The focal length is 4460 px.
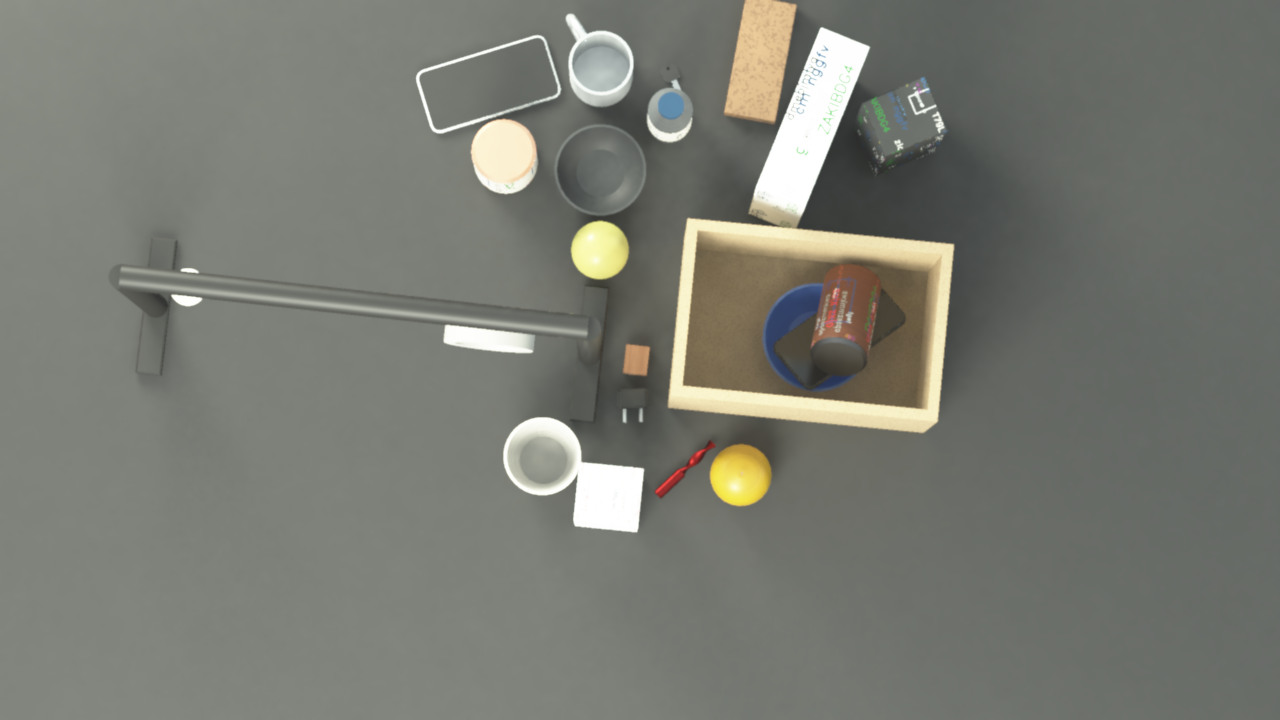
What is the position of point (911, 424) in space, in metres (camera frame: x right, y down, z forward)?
(0.310, 0.074, 5.087)

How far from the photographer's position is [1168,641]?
17.052 ft

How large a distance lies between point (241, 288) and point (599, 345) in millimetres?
426

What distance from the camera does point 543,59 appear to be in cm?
523.4

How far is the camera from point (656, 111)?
511.5cm

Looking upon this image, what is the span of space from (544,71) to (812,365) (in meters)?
0.47

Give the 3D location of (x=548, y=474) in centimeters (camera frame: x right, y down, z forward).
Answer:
(-10.7, 13.4, 520.2)

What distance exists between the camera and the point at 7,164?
17.154 feet

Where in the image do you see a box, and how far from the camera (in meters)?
(608, 497), 5.021 meters

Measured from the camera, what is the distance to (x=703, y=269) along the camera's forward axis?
205.60 inches

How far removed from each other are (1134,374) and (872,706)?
49.5cm

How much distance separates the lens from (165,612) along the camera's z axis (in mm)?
5192

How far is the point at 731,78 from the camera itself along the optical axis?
17.124 feet

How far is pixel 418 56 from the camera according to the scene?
5.24 metres

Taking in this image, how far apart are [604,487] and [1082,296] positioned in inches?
24.93

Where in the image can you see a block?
(636, 360)
